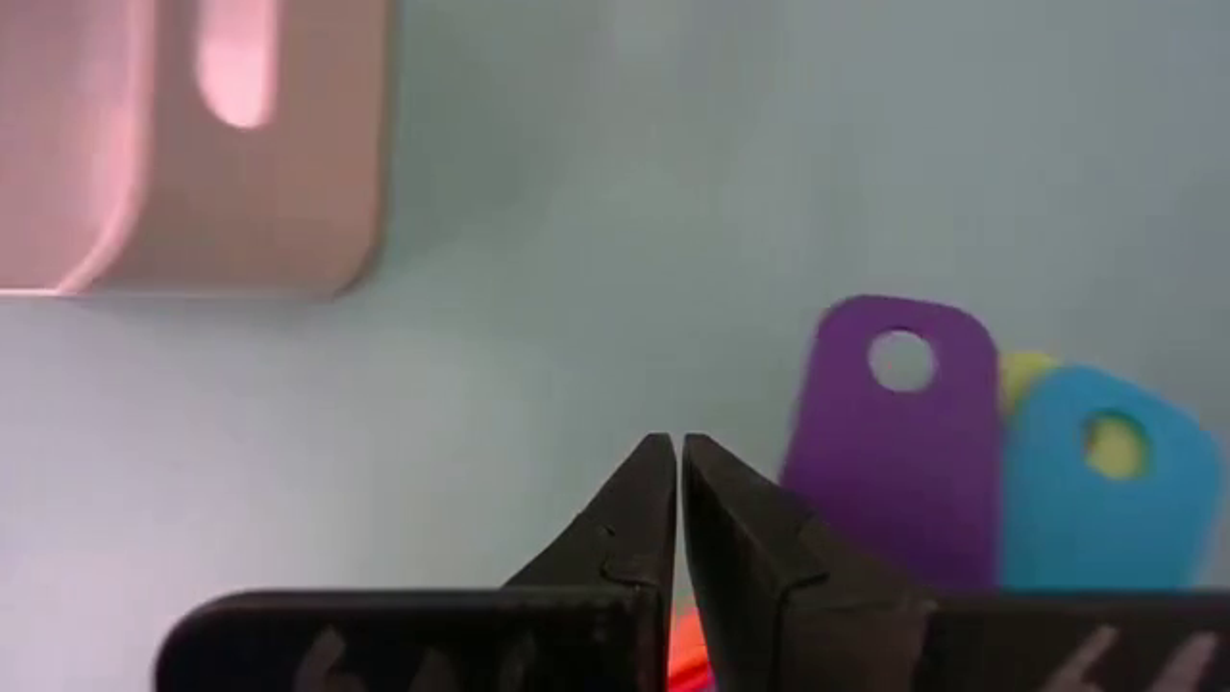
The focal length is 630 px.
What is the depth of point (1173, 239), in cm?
14.3
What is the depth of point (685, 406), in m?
0.172
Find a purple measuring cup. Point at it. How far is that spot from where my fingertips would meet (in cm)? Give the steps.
Where the fingertips would meet: pixel (678, 461), depth ≈ 11.0 cm
Purple measuring cup: pixel (894, 450), depth ≈ 9.5 cm
Forward = object depth - fingertip depth = 9.5 - 11.0 = -1.5 cm
Right of the fingertips ≈ 3.2 cm
Down from the fingertips ≈ -0.4 cm
Distance = √(forward² + right² + down²) = √((-1.5)² + 3.2² + (-0.4)²) = 3.6 cm
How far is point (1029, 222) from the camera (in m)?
0.151
